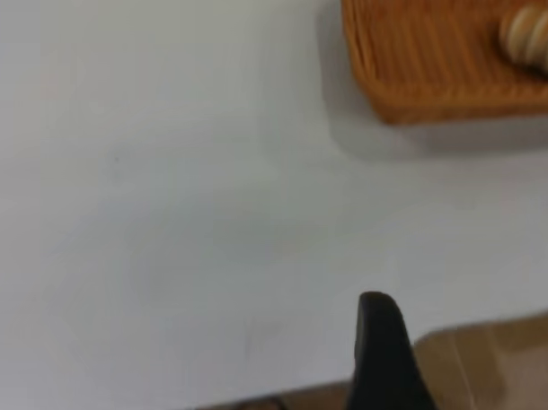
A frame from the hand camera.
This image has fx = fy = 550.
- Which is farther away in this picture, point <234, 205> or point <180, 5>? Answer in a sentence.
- Of the pair point <234, 205> and point <180, 5>, the one farther out is point <180, 5>.
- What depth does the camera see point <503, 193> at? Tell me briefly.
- The depth at point <503, 193> is 47.7 centimetres.
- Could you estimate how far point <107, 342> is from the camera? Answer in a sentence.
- The estimated depth of point <107, 342> from the camera is 43.0 centimetres.
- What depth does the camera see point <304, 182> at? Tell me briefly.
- The distance from the camera to point <304, 182> is 48.5 centimetres.
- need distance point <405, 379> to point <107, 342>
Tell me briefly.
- The Euclidean distance from point <405, 379> to point <107, 342> measures 38.1 centimetres.
